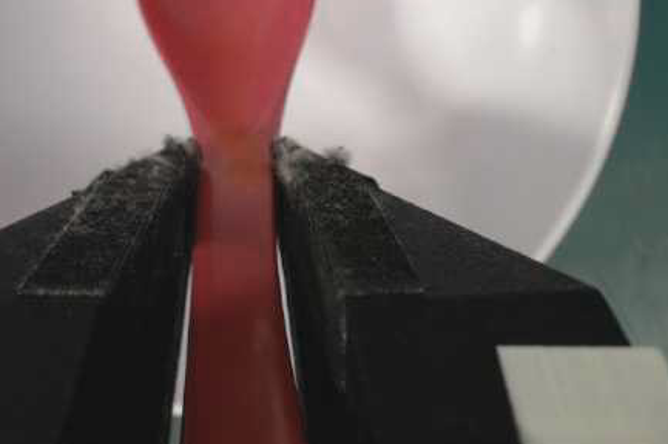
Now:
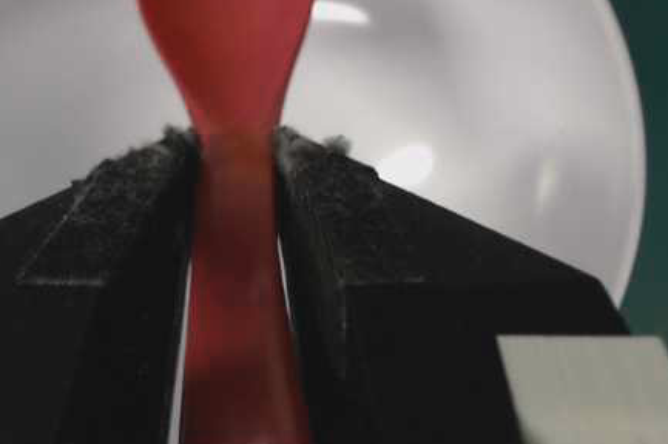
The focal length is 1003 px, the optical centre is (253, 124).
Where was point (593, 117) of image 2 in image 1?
out of view
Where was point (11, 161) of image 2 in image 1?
out of view
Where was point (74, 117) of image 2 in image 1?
out of view
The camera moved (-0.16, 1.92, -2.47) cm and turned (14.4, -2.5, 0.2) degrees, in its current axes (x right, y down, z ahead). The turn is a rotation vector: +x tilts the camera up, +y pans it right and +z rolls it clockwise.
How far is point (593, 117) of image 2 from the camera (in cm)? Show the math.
Match in image 1: out of view, so can't triangulate
Depth ≈ 20.9 cm
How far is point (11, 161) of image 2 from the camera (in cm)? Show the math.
Match in image 1: out of view, so can't triangulate
Depth ≈ 24.8 cm
